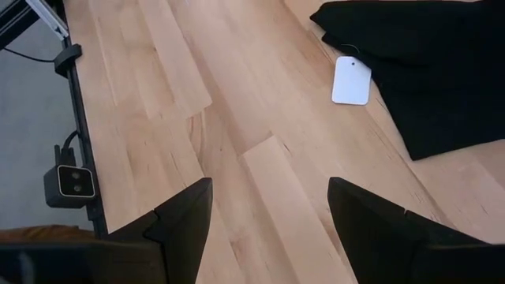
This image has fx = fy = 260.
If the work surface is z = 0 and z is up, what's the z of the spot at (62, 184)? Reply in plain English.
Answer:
Relative to the work surface, the height of the spot at (62, 184) is 51mm.
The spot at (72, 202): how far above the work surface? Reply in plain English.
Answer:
Relative to the work surface, the height of the spot at (72, 202) is 37mm.
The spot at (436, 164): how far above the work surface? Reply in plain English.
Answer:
Measured up from the work surface, the spot at (436, 164) is at 0mm.
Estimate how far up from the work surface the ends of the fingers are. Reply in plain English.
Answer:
The tool tip's height over the work surface is 154mm.
